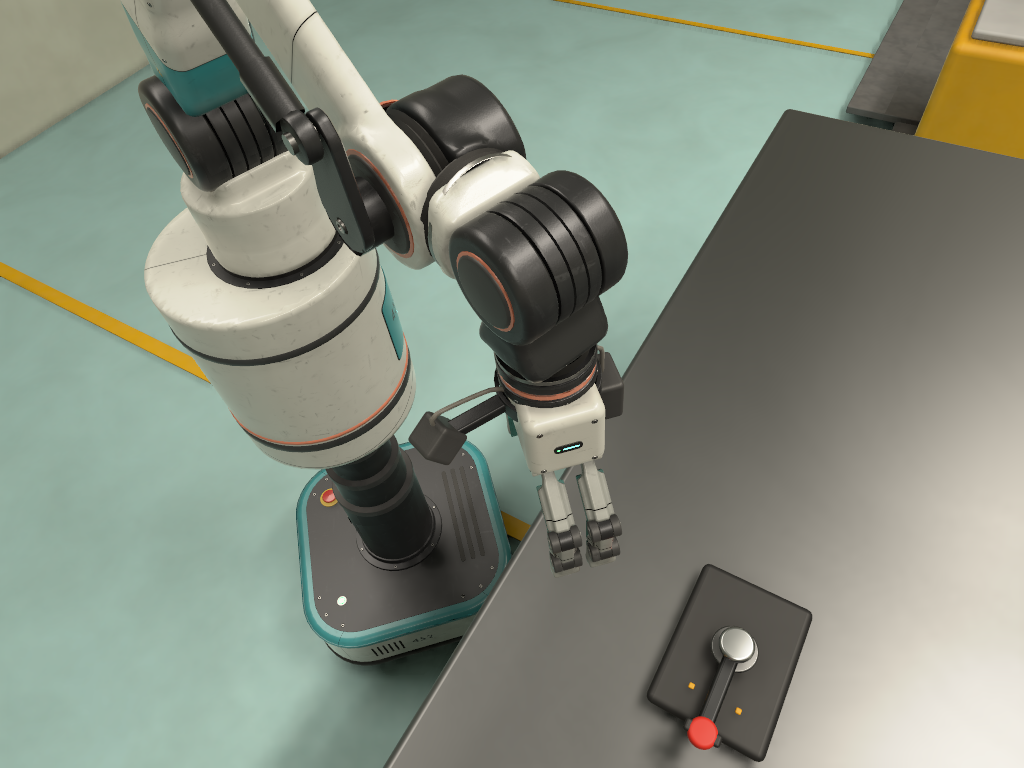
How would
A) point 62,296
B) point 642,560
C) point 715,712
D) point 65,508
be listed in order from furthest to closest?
point 62,296, point 65,508, point 642,560, point 715,712

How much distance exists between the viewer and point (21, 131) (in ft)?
10.233

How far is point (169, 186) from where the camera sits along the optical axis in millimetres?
2855

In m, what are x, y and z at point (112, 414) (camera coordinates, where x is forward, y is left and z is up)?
(2.151, 1.211, -0.092)

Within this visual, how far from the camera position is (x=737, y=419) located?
3.116 ft

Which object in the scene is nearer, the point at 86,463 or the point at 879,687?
the point at 879,687

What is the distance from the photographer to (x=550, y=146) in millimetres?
2807

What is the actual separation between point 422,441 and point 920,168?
1.177 m

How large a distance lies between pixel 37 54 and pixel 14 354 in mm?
1562

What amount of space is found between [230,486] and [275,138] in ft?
4.608

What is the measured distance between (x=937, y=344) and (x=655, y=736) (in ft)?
2.206

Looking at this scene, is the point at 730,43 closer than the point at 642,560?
No

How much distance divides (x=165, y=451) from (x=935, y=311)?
1.934 metres

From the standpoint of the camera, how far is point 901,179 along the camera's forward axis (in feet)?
4.002

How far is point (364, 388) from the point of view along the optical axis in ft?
3.323

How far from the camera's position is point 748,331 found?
3.416 feet

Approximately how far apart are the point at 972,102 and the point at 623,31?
1.637 m

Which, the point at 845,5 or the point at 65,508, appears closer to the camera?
the point at 65,508

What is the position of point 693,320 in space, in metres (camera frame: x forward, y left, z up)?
(1.063, -0.272, 0.095)

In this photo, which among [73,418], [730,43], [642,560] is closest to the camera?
[642,560]

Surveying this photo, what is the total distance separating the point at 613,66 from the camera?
313.3 centimetres

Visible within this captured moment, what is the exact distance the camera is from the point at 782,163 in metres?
1.273

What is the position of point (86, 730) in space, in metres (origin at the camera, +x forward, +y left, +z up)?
(1.594, 0.956, -0.779)
